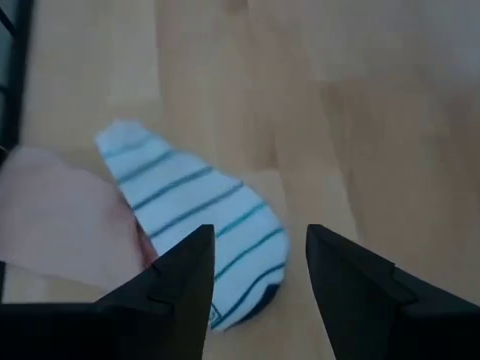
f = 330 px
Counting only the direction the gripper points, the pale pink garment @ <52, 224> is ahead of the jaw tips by 4.4 inches.
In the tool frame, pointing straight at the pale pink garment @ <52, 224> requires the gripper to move down.
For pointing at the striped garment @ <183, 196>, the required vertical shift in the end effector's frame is down.
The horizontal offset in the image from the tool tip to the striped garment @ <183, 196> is 1.6 inches left.
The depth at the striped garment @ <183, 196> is 8.0 inches.
